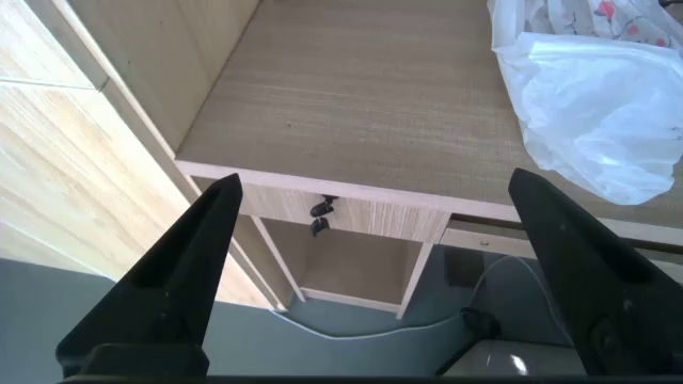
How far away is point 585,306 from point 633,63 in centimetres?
28.4

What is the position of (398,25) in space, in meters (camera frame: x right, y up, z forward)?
(0.080, 0.238, 0.476)

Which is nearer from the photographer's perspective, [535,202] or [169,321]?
[169,321]

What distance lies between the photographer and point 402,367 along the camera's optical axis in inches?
33.60

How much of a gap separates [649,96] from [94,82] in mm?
438

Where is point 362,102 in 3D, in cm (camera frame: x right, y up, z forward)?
(2.5, 10.8, 39.8)

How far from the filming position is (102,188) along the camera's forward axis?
0.417 metres

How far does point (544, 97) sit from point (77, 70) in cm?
38.0

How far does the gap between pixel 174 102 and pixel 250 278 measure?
403 millimetres

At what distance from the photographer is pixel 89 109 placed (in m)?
0.292

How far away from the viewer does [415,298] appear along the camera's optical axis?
93.8 centimetres

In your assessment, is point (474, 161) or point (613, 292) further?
point (474, 161)

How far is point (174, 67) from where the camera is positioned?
0.344 m

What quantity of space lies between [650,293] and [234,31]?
0.489 meters

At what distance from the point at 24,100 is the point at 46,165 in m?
0.122

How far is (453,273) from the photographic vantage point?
3.163ft

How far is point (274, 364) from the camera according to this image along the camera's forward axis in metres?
0.868

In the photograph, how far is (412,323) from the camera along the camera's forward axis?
901 millimetres

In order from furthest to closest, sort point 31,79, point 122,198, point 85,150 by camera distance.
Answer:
point 122,198, point 85,150, point 31,79

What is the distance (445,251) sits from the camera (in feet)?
3.323

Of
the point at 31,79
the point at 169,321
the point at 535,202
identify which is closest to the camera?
the point at 169,321

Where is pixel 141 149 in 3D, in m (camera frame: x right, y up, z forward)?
(-0.192, 0.046, 0.332)

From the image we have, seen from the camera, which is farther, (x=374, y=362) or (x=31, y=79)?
(x=374, y=362)
